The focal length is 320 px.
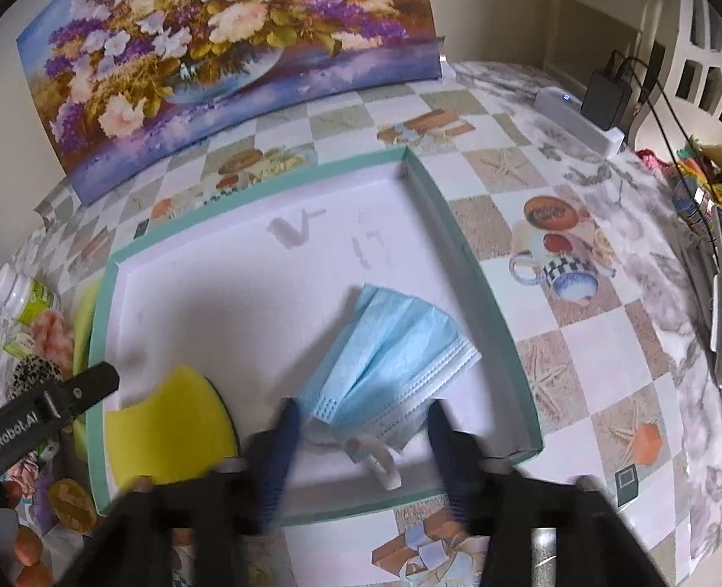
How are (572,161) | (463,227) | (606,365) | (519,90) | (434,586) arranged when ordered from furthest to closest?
(519,90)
(572,161)
(463,227)
(606,365)
(434,586)

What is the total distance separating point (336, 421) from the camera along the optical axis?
0.434ft

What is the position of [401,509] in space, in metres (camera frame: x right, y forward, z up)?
(0.022, 0.139, -0.115)

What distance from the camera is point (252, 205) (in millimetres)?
242

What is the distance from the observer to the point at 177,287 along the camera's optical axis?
0.229 m

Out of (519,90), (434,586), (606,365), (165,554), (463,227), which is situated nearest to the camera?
(165,554)

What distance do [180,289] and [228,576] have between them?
0.767ft

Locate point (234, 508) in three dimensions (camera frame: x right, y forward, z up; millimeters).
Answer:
(-31, 59, -52)

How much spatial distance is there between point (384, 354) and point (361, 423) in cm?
3.5

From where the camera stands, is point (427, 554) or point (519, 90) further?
point (519, 90)

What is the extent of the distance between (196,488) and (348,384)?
8.3 cm

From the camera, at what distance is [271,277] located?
0.715 feet

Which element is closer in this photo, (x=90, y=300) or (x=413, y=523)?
(x=413, y=523)

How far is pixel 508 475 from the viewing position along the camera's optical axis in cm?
6.7

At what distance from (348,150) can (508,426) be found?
264 millimetres

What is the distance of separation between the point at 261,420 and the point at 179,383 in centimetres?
5.5

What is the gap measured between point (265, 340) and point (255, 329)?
0.038 feet

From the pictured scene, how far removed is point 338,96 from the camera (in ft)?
1.127

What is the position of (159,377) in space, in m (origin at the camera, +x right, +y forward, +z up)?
(-0.150, 0.193, -0.059)

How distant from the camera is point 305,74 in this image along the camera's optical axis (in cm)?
32.5

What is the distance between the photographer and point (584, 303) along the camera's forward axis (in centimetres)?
17.9

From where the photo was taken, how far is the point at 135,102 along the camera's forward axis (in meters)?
0.286

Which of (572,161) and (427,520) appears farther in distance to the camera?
(572,161)
